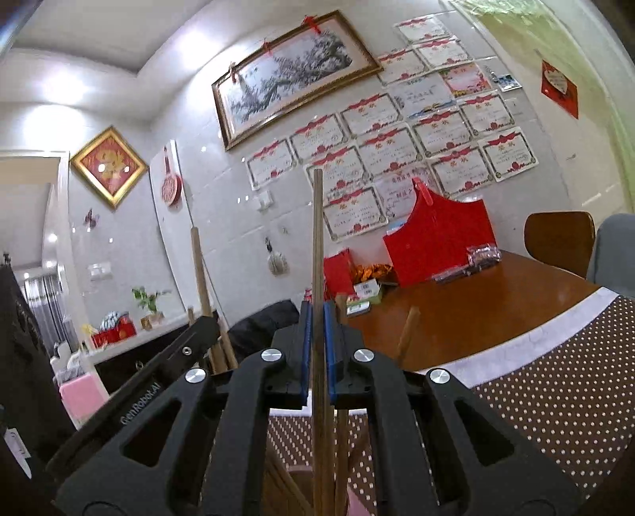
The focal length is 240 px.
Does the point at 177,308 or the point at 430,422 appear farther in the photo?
the point at 177,308

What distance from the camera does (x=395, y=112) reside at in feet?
2.988

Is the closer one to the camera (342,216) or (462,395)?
(462,395)

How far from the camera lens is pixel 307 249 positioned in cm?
108.3

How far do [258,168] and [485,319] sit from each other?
110.8 centimetres

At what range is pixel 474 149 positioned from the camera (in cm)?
81.0

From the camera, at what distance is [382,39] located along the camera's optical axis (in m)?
0.894

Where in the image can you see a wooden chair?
(560, 238)

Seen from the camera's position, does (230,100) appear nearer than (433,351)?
No

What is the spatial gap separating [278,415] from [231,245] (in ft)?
3.316

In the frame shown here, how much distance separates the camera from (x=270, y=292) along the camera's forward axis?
1164 mm

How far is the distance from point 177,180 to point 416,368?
1.496m

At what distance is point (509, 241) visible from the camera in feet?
2.535

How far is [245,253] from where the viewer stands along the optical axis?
1.191 meters

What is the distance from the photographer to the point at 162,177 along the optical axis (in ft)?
4.330

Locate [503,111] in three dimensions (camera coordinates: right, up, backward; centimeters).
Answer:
(81.8, 59.0, -73.7)

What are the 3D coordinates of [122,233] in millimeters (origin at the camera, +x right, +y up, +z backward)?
(-1091, 60, -1045)

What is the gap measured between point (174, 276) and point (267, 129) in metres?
0.996
